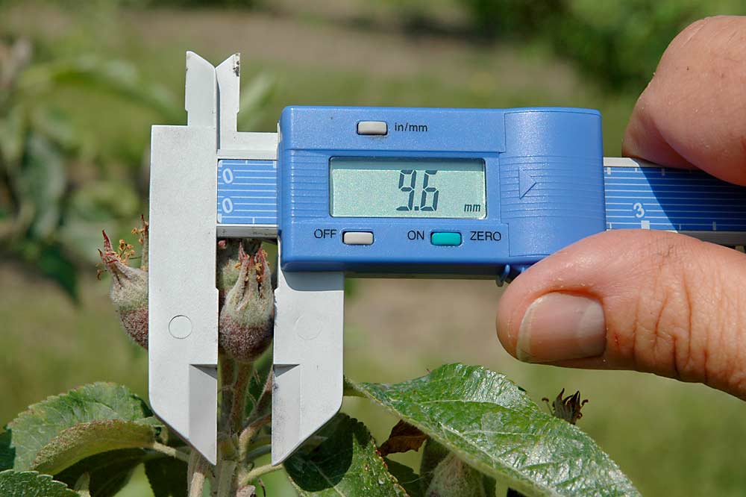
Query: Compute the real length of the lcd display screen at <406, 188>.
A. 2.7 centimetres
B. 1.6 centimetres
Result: A
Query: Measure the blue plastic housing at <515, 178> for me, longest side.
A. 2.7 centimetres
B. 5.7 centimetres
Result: B
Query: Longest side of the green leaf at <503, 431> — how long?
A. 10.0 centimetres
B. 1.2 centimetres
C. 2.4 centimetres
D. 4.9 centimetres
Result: D
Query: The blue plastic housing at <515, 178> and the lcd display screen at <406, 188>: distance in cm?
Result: 1.9 centimetres
